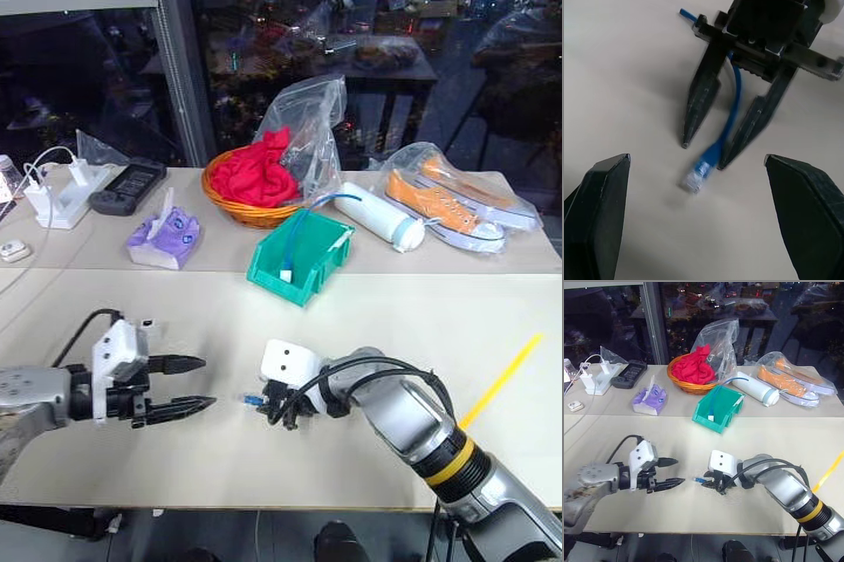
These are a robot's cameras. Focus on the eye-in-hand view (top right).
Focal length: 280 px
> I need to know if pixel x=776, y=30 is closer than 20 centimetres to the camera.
yes
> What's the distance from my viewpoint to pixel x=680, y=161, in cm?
17.2 centimetres
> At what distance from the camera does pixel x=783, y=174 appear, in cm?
9.3 centimetres
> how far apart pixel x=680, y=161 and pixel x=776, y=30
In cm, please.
9.2 centimetres
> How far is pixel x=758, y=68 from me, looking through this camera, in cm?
18.4 centimetres
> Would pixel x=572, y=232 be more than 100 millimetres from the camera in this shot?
no
